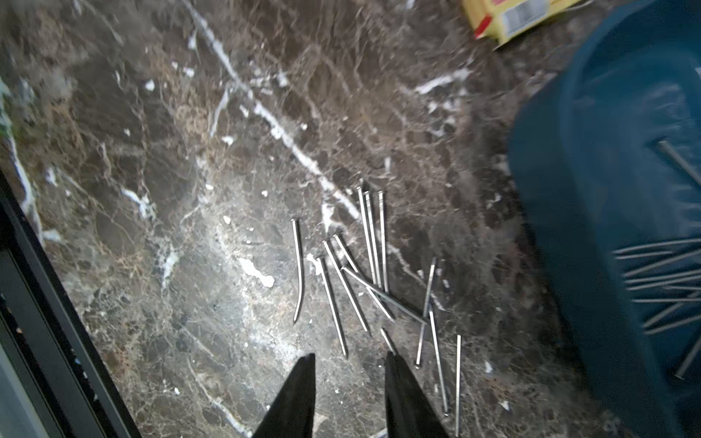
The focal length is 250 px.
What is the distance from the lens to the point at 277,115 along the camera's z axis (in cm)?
17.9

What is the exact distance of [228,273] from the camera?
18.3 cm

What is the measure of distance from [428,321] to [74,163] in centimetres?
28.6

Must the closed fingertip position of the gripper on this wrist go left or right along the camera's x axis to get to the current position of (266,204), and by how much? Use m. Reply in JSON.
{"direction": "left", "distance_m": 0.060}

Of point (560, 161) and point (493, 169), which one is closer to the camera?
point (560, 161)

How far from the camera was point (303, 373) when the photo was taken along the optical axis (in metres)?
0.080

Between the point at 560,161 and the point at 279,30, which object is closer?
the point at 560,161

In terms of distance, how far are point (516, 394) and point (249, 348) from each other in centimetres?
19.9

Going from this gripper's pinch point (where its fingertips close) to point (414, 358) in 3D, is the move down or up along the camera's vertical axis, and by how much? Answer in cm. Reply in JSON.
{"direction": "down", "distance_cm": 4.2}

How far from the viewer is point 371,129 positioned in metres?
0.177

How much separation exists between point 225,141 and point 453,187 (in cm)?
16.9

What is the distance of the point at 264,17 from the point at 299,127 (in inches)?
3.07

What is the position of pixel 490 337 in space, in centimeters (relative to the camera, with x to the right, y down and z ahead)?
(10.4, 7.7, 17.8)

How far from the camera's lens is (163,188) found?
183 mm

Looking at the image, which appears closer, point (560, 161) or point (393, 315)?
point (560, 161)

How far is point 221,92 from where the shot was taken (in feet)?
0.589

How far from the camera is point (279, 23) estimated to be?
17.7cm

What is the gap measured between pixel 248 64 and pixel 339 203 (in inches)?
4.53

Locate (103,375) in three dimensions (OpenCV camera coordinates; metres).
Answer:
(-0.188, 0.108, 0.189)

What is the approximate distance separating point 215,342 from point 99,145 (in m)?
0.163

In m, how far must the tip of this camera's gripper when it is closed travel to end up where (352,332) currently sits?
0.089

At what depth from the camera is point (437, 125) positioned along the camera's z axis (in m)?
0.175

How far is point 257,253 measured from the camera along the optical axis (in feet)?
0.597

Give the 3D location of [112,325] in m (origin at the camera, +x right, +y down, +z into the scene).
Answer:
(-0.180, 0.072, 0.187)

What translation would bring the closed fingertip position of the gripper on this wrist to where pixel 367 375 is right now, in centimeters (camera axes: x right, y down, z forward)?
(1.4, 5.3, 8.6)
